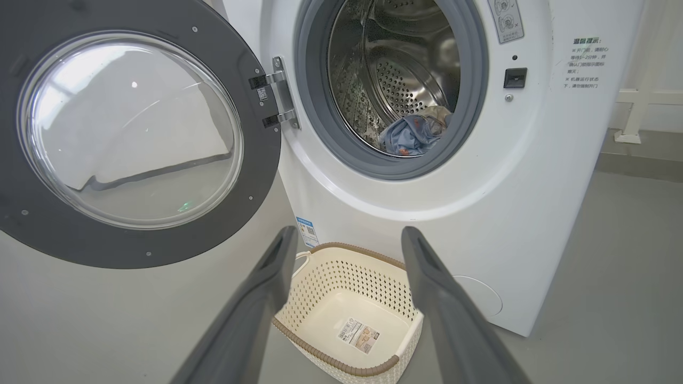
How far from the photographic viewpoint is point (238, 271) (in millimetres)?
747

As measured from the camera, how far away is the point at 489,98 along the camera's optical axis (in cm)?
31.0

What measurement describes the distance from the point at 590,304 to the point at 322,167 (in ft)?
1.939

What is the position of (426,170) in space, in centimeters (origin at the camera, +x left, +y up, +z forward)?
(-13.5, 3.1, 41.3)

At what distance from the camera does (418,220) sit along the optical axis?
44.9cm

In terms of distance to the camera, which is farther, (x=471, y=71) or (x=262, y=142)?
(x=262, y=142)

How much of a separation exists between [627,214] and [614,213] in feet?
0.103

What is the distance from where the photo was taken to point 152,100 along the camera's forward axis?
371 mm

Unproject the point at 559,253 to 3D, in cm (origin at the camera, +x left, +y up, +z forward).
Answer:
(-28.6, -8.1, 33.4)

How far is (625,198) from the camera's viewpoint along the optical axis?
71.2 cm

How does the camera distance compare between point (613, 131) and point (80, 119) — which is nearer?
point (80, 119)

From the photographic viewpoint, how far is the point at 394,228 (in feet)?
1.628

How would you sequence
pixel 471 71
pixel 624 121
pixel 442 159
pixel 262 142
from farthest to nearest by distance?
pixel 624 121 → pixel 262 142 → pixel 442 159 → pixel 471 71

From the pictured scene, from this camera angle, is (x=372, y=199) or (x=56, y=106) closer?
(x=56, y=106)

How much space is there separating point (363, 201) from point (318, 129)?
168 millimetres

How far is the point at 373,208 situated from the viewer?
0.519m

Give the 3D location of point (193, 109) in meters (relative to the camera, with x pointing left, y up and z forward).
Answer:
(0.231, 0.128, 0.407)

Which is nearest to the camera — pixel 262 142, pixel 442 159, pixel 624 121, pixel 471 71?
pixel 471 71

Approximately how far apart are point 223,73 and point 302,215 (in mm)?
375

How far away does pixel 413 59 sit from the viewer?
0.643 meters

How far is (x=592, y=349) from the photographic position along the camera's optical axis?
0.417 meters

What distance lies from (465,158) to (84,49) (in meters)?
0.519

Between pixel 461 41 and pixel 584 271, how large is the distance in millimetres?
576
